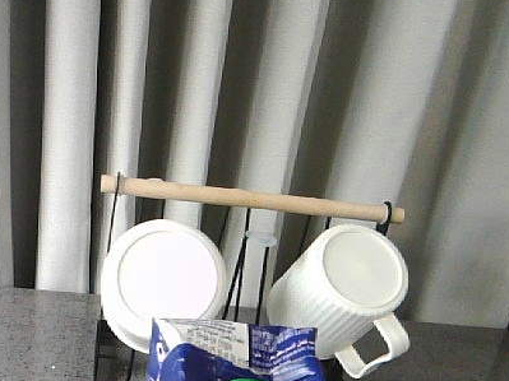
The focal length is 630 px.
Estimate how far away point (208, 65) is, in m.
0.598
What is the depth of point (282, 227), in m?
0.705
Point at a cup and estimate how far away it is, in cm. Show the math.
Position in the image: (343, 288)
Endpoints: (299, 258), (407, 337)
Size in the image = sqrt((407 - 299)**2 + (337 - 258)**2) = 134 px
Real size ~ 9.6 cm
Depth = focal length * real size / size in the image = 630 * 9.6 / 134 = 45.1 cm
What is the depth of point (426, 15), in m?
0.582
